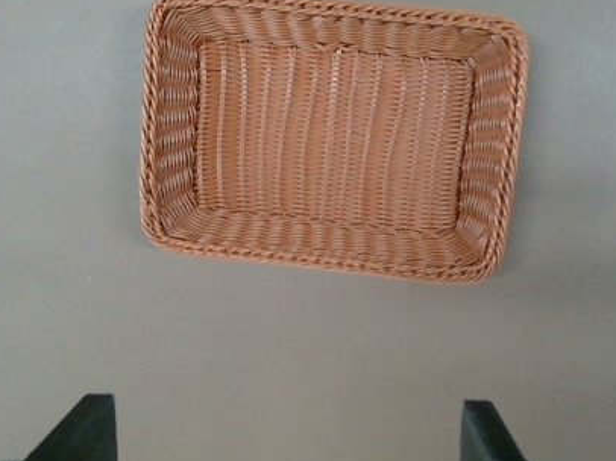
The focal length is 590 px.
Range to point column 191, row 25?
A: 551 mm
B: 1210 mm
A

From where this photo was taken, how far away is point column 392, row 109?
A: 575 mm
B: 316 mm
A

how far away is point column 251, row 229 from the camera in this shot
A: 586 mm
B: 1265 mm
A

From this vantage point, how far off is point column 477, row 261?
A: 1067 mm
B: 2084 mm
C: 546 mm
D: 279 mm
C

